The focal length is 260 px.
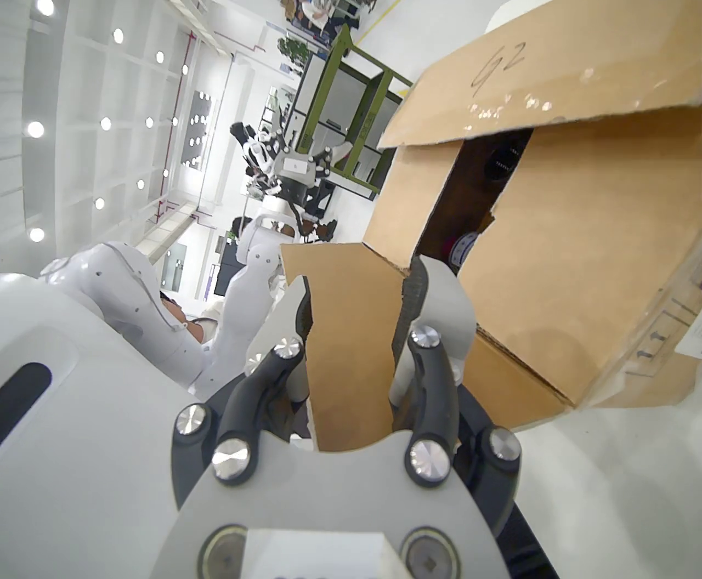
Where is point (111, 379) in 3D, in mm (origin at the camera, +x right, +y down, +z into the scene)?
(-193, 85, 219)

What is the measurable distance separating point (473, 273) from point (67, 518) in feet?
1.049

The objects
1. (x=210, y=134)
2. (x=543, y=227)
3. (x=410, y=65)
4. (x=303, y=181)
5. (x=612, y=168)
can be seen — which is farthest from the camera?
(x=210, y=134)

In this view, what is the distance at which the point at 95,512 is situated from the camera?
0.513 feet

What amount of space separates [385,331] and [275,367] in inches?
4.25

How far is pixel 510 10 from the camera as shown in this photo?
40.4cm

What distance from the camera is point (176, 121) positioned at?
560.3cm

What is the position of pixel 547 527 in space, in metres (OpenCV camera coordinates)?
(0.201, 0.233, 0.217)

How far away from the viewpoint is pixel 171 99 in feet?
17.759

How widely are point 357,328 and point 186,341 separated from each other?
40.3 centimetres

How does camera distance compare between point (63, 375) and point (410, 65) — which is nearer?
point (63, 375)

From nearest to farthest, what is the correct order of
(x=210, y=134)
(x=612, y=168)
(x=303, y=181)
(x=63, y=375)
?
(x=612, y=168), (x=63, y=375), (x=303, y=181), (x=210, y=134)

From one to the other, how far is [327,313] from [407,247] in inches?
5.32

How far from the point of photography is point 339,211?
10.232 feet

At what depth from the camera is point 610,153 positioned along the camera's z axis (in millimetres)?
123

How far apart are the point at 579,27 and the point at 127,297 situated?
0.522 metres

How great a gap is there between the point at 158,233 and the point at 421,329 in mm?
7427

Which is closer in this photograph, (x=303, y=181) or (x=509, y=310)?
(x=509, y=310)

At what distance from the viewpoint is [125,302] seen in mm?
355

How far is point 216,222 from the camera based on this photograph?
6266 mm

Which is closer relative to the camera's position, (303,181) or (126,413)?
(126,413)

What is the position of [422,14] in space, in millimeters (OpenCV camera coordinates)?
(819, -2507, 2258)

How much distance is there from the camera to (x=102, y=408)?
0.650ft
